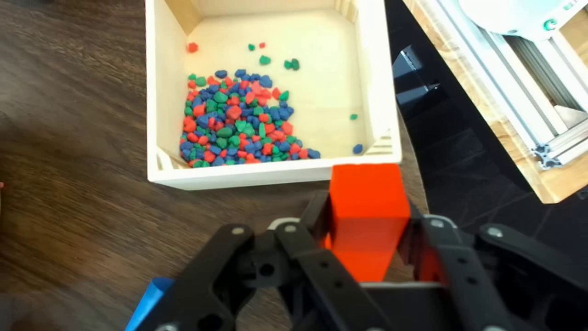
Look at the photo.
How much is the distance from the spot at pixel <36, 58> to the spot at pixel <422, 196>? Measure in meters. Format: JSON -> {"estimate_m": 0.301}
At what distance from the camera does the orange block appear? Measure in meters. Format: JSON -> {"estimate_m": 0.147}
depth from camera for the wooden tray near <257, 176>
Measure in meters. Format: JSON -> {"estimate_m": 0.187}
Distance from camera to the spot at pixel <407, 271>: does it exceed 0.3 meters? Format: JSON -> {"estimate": false}
